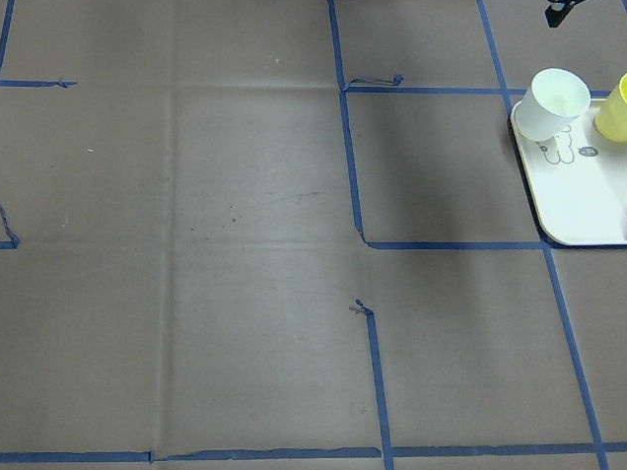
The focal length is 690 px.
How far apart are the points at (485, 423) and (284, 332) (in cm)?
24.2
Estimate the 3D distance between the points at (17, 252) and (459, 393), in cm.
54.5
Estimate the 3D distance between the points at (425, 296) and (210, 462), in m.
0.319
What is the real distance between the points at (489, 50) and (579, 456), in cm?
56.0
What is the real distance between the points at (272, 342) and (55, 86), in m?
0.456
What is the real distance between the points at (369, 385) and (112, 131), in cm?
45.8
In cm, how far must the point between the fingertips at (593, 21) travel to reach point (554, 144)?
29.9
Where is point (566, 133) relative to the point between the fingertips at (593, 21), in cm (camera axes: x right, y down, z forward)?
10.5, 10.9, 26.7
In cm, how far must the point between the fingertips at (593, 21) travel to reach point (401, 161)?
31.2
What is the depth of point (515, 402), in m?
0.777
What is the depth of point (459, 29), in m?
1.048
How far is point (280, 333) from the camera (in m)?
0.805
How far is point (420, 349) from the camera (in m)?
0.805
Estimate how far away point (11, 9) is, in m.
1.029
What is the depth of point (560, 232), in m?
0.880
